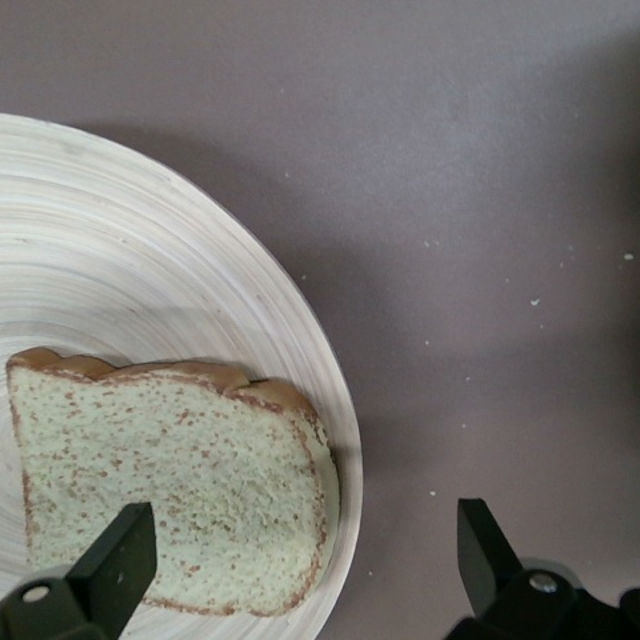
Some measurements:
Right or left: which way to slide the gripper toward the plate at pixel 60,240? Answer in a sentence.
With the gripper as reference, the plate at pixel 60,240 sits to the left.
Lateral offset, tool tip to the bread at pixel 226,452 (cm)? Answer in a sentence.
The side-to-side move that centers the gripper on the bread at pixel 226,452 is 3.5 cm left.
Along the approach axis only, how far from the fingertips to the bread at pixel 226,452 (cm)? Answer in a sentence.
In the gripper's forward direction, the gap from the tips to the bread at pixel 226,452 measures 4.7 cm.
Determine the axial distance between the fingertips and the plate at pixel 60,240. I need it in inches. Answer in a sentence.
Counting only the direction the gripper points, the plate at pixel 60,240 is ahead of the jaw tips by 2.4 in.
